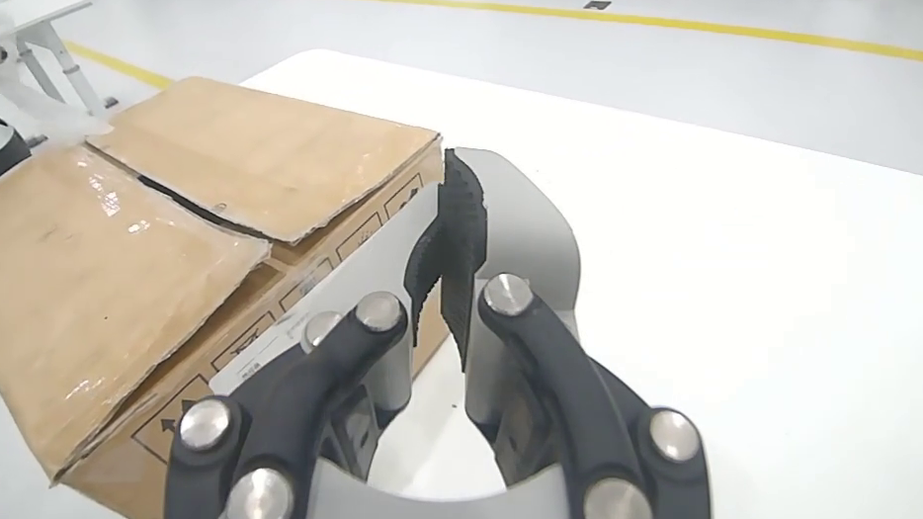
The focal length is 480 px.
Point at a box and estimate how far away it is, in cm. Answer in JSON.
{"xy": [123, 264], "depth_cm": 24.4}
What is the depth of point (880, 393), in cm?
27.4
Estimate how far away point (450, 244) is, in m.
0.121
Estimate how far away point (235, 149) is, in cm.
31.7
